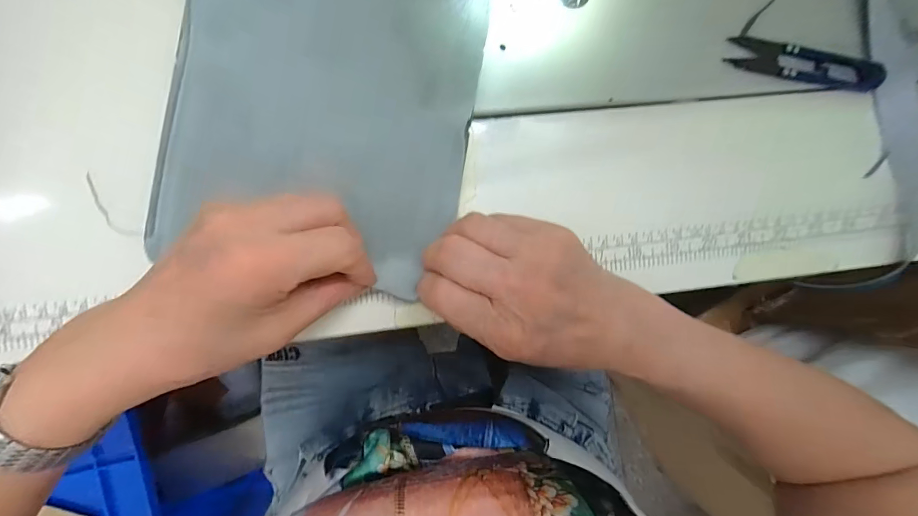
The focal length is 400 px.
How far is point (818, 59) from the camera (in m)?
0.251
